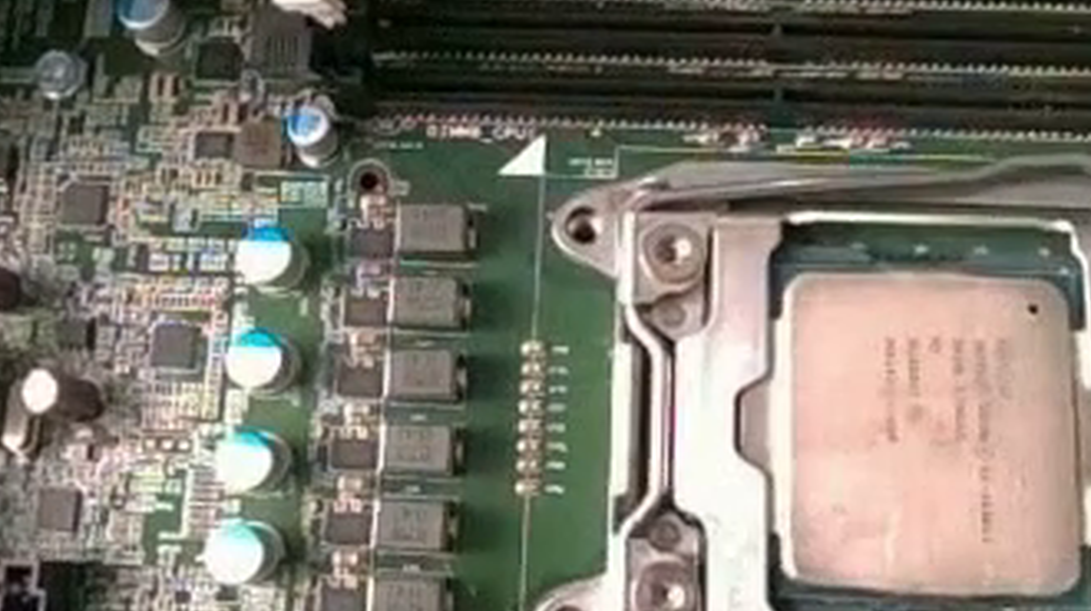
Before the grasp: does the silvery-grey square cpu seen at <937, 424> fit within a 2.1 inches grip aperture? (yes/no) yes
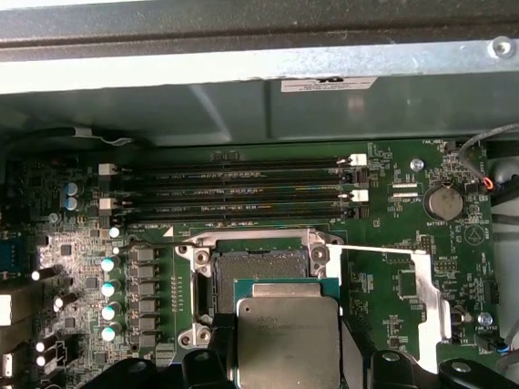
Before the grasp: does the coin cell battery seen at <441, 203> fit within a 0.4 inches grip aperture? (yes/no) no
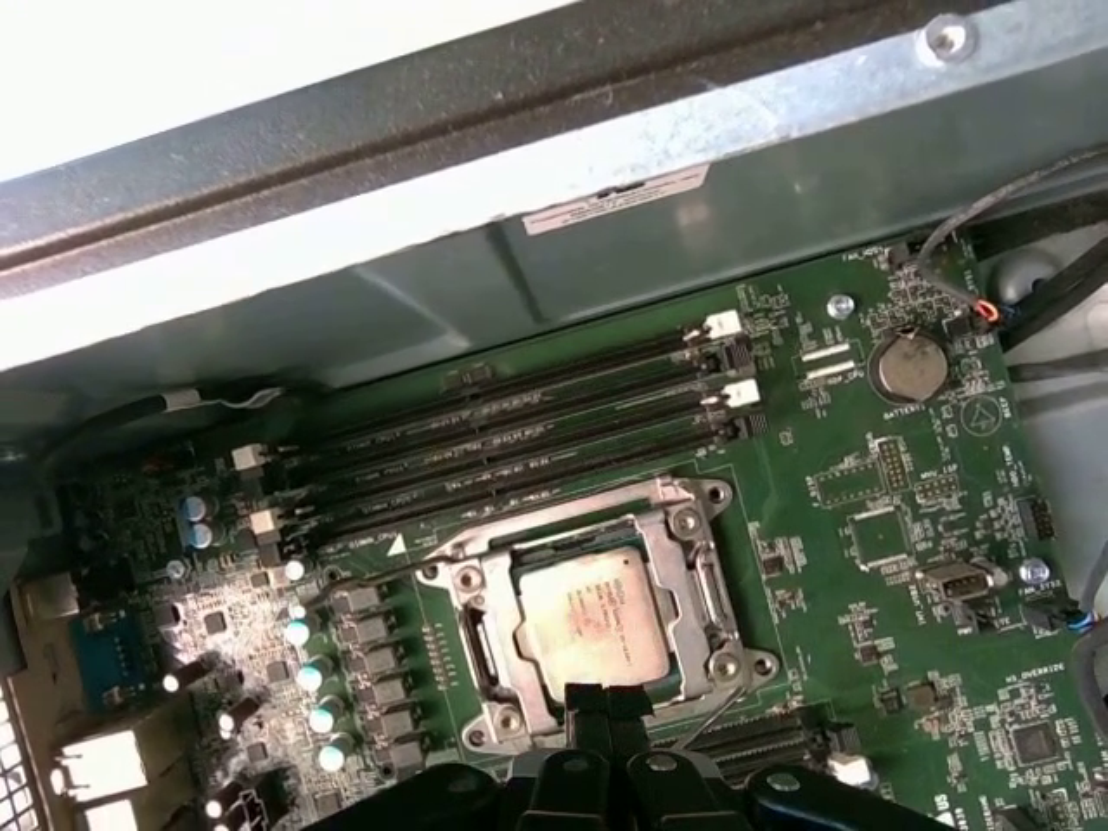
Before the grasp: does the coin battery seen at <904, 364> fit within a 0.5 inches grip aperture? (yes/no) no
